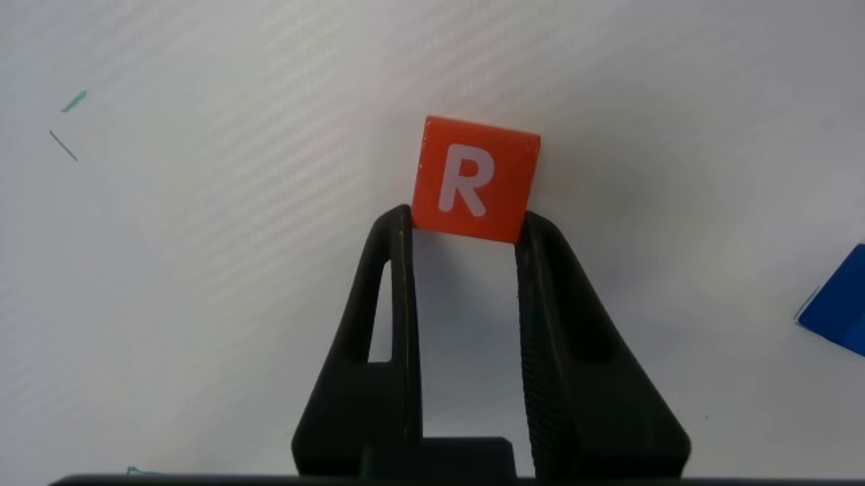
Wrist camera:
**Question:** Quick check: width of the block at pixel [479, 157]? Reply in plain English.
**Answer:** Roughly 1.1 inches.

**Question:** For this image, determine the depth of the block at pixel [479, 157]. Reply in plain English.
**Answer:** Approximately 4.3 inches.

